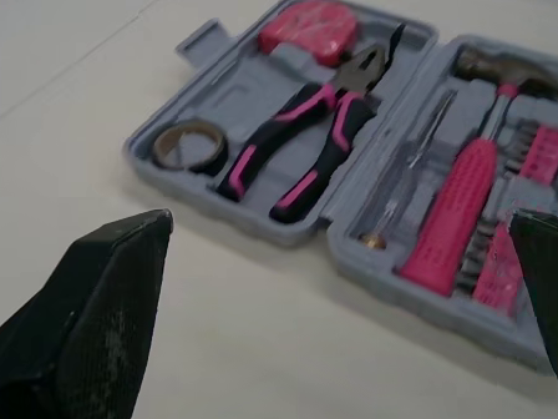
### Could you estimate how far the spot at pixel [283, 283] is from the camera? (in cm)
22.9 cm.

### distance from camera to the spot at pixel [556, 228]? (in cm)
8.6 cm.

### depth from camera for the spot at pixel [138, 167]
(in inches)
10.3 in.

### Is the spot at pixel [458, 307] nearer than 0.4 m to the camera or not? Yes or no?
Yes.

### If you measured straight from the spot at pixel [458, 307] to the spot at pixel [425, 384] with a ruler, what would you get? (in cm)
3.4 cm.

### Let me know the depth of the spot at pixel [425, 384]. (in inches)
7.8 in.

